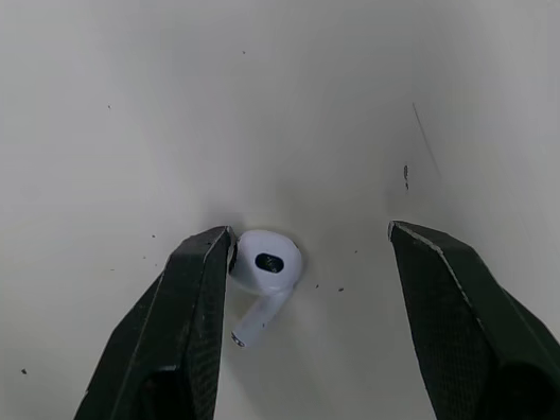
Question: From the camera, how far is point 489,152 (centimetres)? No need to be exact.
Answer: approximately 11cm

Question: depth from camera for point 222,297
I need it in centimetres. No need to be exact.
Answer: approximately 9cm

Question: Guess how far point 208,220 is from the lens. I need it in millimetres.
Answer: approximately 107mm

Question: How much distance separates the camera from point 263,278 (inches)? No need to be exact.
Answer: approximately 4in

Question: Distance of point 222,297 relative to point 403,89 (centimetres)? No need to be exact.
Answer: approximately 7cm

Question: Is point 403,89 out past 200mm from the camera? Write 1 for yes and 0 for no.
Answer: 0

